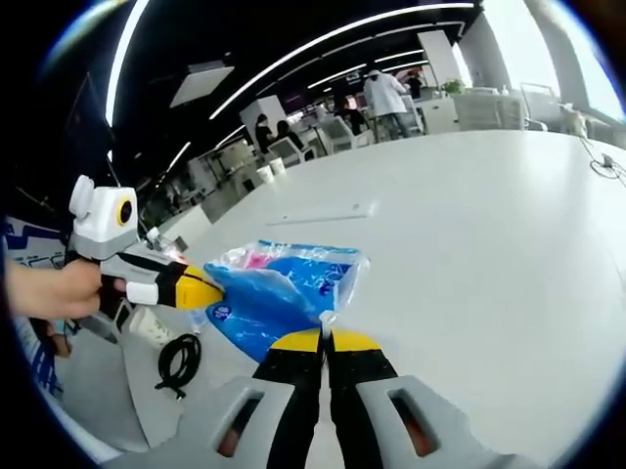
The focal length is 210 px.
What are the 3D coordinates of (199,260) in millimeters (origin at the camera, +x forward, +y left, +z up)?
(565, 392, -70)

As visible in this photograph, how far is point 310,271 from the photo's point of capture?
0.513ft

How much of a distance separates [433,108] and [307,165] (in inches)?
92.38

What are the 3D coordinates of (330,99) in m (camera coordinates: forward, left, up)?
(3.695, -0.146, 2.988)

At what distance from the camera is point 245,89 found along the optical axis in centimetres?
354.2

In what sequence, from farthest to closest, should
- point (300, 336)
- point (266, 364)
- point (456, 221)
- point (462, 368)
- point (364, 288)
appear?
point (456, 221) → point (364, 288) → point (462, 368) → point (300, 336) → point (266, 364)

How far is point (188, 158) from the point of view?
13.719ft

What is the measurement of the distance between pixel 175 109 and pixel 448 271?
4.74 m

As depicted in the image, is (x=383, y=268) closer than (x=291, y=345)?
No

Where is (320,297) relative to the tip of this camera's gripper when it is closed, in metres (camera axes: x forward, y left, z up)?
(0.001, 0.013, 0.017)

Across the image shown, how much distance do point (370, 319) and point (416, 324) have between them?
5.1cm

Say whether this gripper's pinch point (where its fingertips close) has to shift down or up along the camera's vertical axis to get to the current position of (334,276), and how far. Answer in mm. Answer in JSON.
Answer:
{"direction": "up", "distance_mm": 29}

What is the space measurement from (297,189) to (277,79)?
5.53 metres

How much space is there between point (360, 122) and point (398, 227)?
2.60 metres

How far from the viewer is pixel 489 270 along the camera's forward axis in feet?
0.59

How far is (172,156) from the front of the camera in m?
3.88

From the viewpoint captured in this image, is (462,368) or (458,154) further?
(458,154)

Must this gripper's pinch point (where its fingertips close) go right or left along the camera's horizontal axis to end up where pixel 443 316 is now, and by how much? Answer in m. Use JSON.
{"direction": "right", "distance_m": 0.109}

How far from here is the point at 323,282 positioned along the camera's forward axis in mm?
140

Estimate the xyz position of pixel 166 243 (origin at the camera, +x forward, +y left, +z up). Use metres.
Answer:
(0.371, 0.356, -0.012)

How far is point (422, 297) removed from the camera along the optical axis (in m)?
0.20

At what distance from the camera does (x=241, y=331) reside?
0.485 ft

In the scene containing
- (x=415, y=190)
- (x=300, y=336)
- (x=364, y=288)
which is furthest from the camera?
(x=415, y=190)

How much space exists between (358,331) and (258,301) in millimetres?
113

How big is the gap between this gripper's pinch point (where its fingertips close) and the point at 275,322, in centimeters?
5.2

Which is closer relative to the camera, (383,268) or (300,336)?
(300,336)

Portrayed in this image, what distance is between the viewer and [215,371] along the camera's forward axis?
21.0 cm
